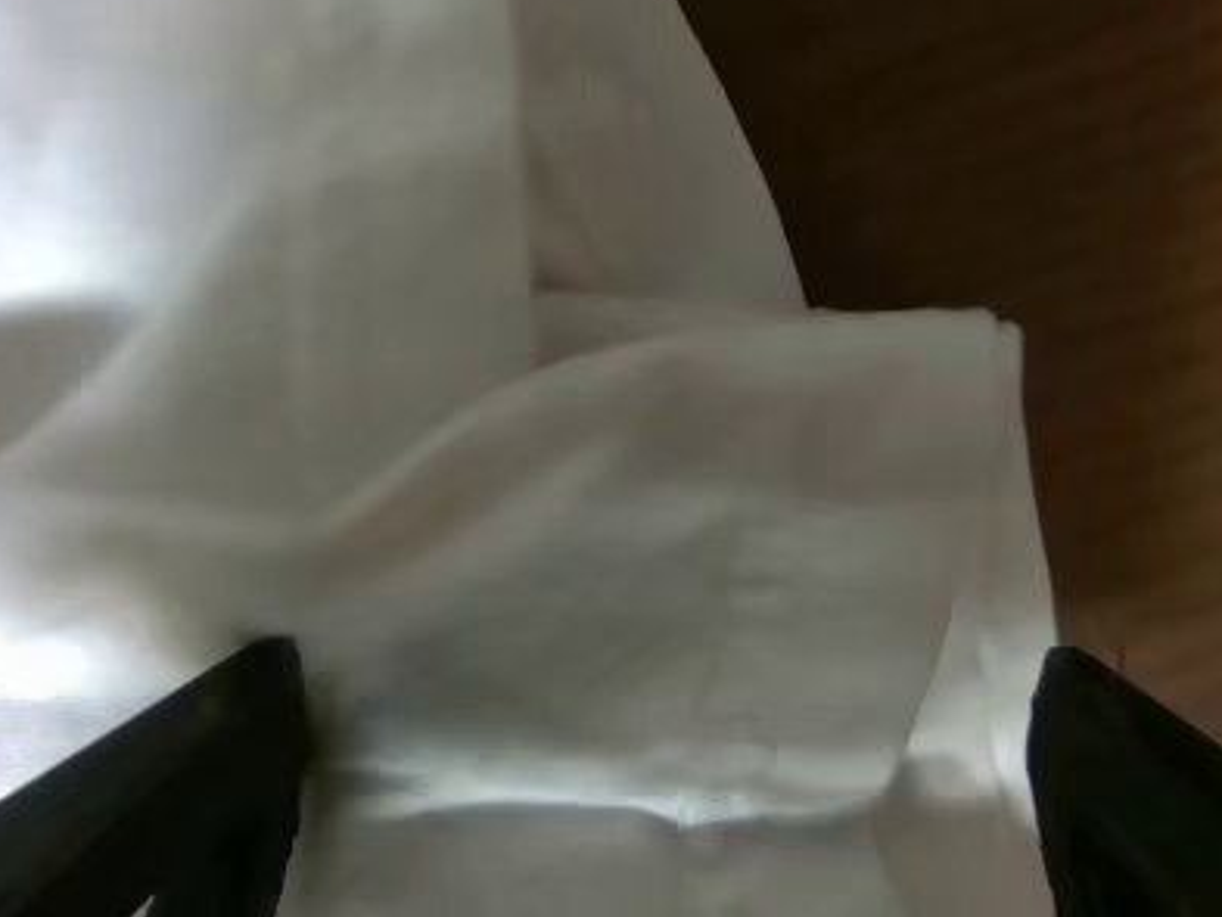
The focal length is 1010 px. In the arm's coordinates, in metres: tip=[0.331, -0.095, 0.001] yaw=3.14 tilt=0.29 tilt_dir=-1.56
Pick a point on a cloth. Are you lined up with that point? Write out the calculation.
Cloth: at (247, 315)
Where the gripper would land: (667, 705)
Error right in the picture ≈ -0.039 m
Error up in the picture ≈ 0.039 m
Picture right, in the arm's axes = (cos(yaw), sin(yaw)) = (cos(3.14), sin(3.14)) = (-1.000, 0.002)
Picture up, in the arm's axes = (-sin(yaw), cos(yaw)) = (-0.002, -1.000)
Move = error right · picture right + error up · picture up = -0.039 · (-1.000, 0.002) + 0.039 · (-0.002, -1.000) = (0.039, -0.039) m
Goal = tip + move = (0.331, -0.095) + (0.039, -0.039) = (0.370, -0.134) m
Length of the move = √(0.039² + (-0.039)²) = 0.055 m
Lined up (within 0.02 m)? 0.055 ≥ 0.02, so no
